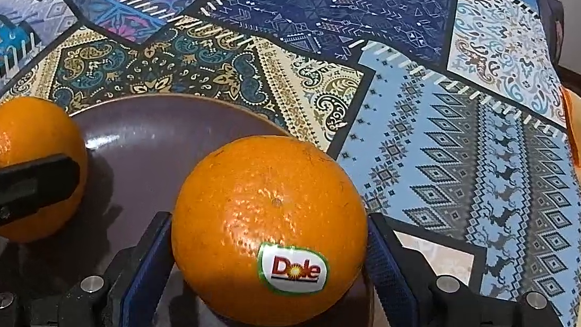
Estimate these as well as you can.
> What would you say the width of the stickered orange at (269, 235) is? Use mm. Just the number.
63
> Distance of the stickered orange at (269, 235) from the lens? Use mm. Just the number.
87
